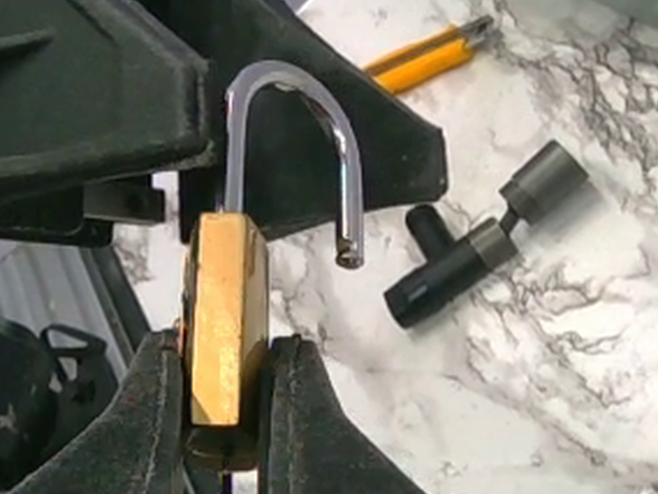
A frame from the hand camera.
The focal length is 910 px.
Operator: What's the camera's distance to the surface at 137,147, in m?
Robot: 0.134
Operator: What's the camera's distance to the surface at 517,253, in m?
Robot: 0.498
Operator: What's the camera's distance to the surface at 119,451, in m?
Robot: 0.093
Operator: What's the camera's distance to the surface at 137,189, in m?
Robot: 0.226
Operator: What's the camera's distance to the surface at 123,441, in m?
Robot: 0.096
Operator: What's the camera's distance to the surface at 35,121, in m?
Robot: 0.148
